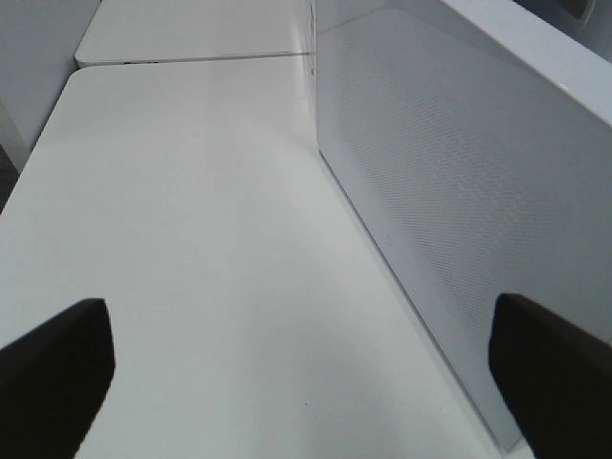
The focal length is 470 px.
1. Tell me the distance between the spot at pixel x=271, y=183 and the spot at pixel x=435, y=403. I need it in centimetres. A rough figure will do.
Straight line: 27 centimetres.
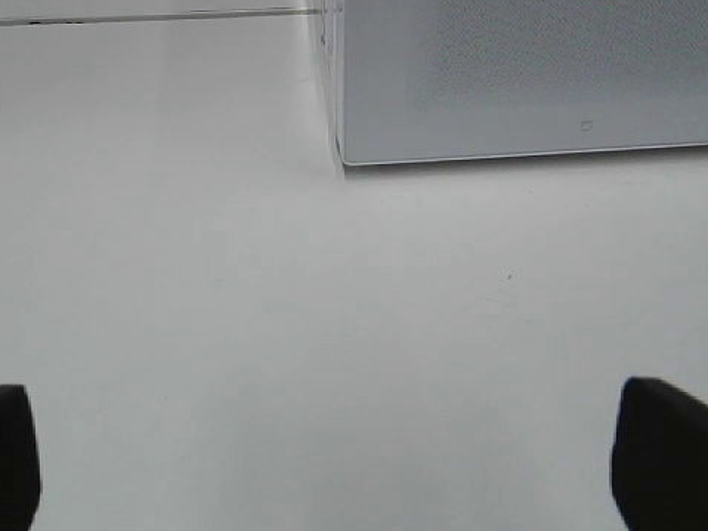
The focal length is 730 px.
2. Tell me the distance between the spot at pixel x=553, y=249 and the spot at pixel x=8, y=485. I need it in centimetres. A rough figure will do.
Straight line: 42 centimetres.
